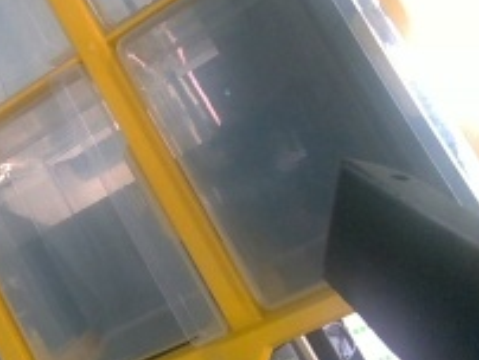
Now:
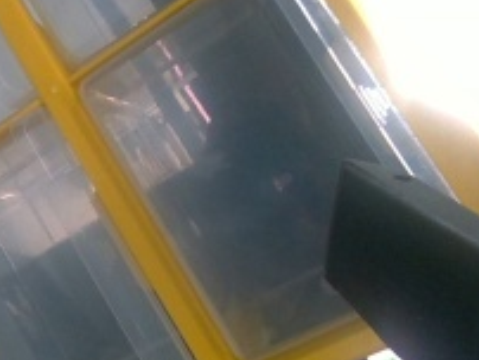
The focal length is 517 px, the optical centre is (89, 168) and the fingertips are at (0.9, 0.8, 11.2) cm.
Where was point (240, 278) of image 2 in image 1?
[265, 236]
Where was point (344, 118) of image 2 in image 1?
[373, 86]
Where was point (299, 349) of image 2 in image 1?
[319, 293]
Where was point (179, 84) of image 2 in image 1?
[210, 48]
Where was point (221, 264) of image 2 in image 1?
[247, 219]
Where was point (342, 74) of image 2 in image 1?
[372, 36]
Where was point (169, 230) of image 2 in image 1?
[199, 188]
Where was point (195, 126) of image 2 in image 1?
[225, 89]
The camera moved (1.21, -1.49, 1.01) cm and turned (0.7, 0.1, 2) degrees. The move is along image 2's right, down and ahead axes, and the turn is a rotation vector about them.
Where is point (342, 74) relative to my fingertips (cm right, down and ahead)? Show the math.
Same point in image 1: (372, 36)
Lens distortion: small
Without the rotation = (372, 36) rotated by (-0.7, -0.1, -2) degrees = (365, 33)
Parallax in y = 33 − 74 = -41 px
Pixels from centre = 33 − 168 = -135 px
Depth = (focal length × move down − pixels from centre × move ahead) ÷ parallax = (517 × (-1.49) − (-135) × 1.01) ÷ (-41) = (-770.33 − (-136.35)) ÷ (-41) = -633.98 ÷ (-41) = 15.5 cm
Right of the camera = (x − centre x) × depth ÷ focal length = (342 − 89) × 15.5 ÷ 517 = 7.6 cm
Down from the camera = (y − centre y) × depth ÷ focal length = (74 − 168) × 15.5 ÷ 517 = -2.8 cm
Offset = (right, down, depth) − fingertips = (7.6, -2.8, 15.5) − (0.9, 0.8, 11.2) = (6.7, -3.6, 4.3) cm
Would the fingertips close on that exact spot? no
